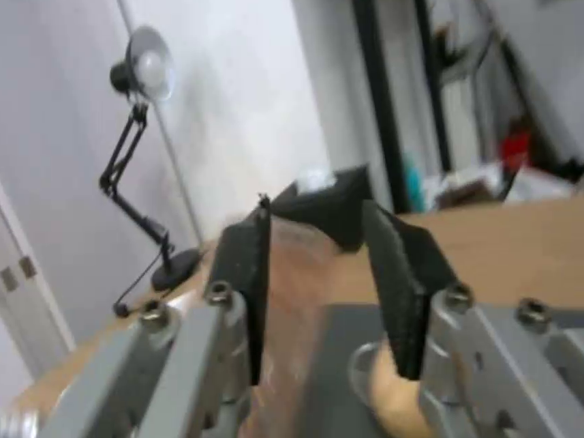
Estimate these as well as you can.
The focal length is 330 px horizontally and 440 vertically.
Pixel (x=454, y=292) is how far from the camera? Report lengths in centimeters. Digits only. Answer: 8.7
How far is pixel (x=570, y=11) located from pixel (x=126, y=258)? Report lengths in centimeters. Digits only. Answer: 263.7
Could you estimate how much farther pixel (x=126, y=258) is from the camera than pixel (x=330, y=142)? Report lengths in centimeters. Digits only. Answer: 42.3
